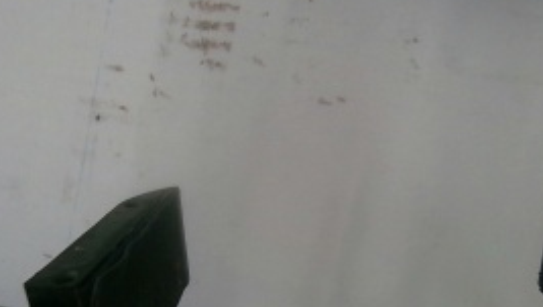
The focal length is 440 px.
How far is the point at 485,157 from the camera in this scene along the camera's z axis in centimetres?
24.0

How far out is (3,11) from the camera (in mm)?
290

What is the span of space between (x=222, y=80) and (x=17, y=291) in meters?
0.19

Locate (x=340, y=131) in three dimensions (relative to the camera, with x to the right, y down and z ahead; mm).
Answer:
(41, -13, 254)

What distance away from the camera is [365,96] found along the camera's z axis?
0.823ft

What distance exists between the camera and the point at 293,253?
0.857 feet

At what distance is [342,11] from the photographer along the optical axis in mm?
252

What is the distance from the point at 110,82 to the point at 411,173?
0.612 ft

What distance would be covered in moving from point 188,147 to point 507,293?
0.680 ft

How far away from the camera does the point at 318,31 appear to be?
0.26 metres

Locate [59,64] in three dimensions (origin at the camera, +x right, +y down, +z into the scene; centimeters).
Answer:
(-12.6, -5.3, 28.4)

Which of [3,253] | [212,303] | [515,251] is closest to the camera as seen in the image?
[515,251]

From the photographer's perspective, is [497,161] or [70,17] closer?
[497,161]

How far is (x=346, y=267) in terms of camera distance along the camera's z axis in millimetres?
256

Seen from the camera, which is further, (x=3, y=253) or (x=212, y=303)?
(x=3, y=253)

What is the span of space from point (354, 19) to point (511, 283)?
6.99 inches

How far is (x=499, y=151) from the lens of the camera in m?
0.24

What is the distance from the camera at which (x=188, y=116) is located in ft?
0.89

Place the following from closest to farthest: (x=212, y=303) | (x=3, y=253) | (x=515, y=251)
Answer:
(x=515, y=251)
(x=212, y=303)
(x=3, y=253)

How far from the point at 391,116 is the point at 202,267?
0.14 m

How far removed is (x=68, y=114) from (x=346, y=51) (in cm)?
17.2

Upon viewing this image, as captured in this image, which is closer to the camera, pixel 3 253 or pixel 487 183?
pixel 487 183

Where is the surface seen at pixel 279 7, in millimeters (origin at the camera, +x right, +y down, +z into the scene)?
(6, -83, 258)
